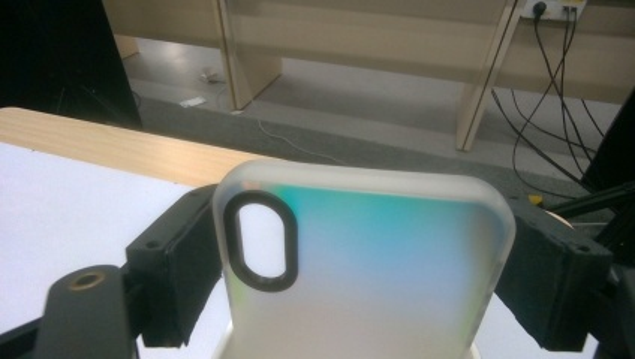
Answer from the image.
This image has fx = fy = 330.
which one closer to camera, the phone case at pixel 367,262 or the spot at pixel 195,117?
The phone case at pixel 367,262
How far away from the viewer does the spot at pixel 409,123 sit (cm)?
About 170.1 centimetres
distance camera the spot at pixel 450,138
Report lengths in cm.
About 159.9 centimetres
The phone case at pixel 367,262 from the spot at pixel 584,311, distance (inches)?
About 1.9 inches
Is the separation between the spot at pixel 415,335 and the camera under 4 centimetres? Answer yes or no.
No
